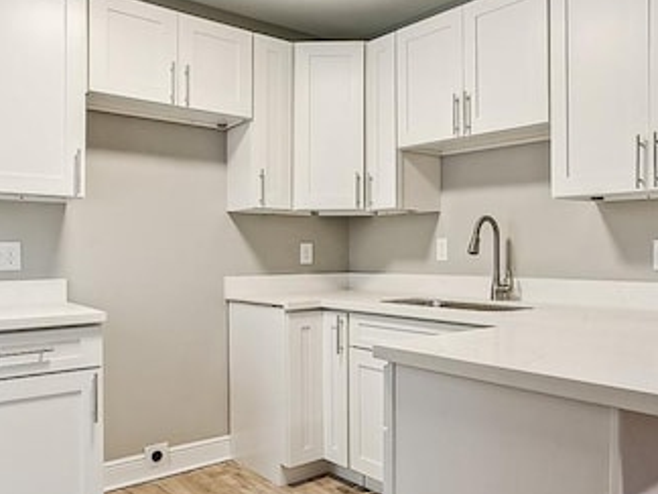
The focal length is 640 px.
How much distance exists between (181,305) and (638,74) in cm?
240

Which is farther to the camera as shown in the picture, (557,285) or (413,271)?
(413,271)

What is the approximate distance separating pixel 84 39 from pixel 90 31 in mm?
85

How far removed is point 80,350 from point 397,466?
1545 millimetres

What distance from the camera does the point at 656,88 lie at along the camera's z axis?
2.03m

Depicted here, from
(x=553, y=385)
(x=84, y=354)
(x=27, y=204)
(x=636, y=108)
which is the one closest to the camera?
(x=553, y=385)

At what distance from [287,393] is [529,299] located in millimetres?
1219

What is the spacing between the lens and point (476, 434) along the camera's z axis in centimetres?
121

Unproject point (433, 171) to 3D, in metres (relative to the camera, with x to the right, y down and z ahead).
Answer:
(0.56, -0.39, 3.35)

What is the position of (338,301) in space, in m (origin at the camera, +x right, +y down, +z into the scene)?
(0.06, 0.27, 3.10)

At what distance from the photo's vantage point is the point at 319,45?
346cm

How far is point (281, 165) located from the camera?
346 centimetres

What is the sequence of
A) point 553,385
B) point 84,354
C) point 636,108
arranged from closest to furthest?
point 553,385 < point 636,108 < point 84,354

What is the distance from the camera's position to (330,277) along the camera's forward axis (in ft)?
12.9

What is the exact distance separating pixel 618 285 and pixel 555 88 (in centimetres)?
83

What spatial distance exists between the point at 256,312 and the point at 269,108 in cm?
105

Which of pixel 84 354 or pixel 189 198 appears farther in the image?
pixel 189 198

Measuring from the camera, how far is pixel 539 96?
2.47m

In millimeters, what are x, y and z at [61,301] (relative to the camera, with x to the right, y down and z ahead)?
(-1165, 251, 3031)

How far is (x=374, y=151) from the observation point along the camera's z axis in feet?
10.9

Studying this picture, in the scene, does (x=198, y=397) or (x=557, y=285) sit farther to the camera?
(x=198, y=397)

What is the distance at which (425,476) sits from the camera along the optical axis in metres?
1.33

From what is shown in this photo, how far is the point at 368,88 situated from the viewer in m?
3.36
